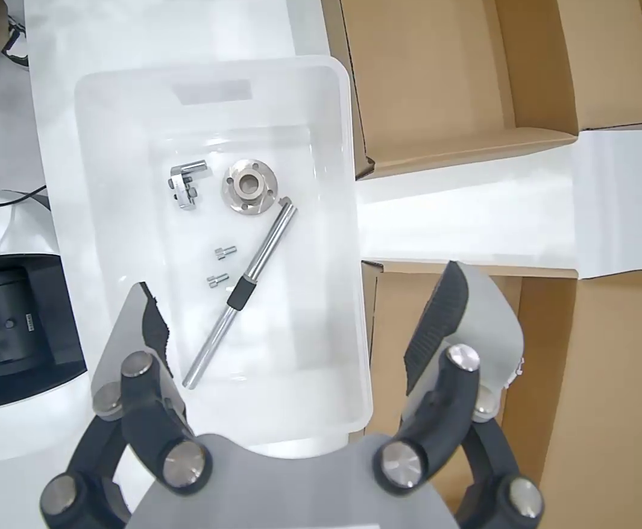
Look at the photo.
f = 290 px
Measured from the camera, is the point at x=116, y=523 farther than the long steel rod @ x=243, y=290?
A. No
B. Yes
A.
Say the depth of the small bracket @ x=185, y=184.
A. 11.0 in
B. 18.6 in
C. 31.5 in
A.
Which is nearer in depth, the round metal flange @ x=250, y=186 or the point at x=359, y=399?
A. the round metal flange @ x=250, y=186
B. the point at x=359, y=399
B.
camera to the point at x=544, y=98 distance pls
A. 3.8 in
B. 6.5 in
C. 11.1 in
C.
Estimate how far from the lens the point at x=99, y=348 is.
A. 11.8 in
B. 36.9 in
C. 6.7 in
D. 20.9 in
A.
Let me check the distance from the round metal flange @ x=250, y=186 to the long steel rod @ x=243, y=290.
A. 4.3 in
B. 8.6 in
C. 3.0 in
D. 6.1 in
A.
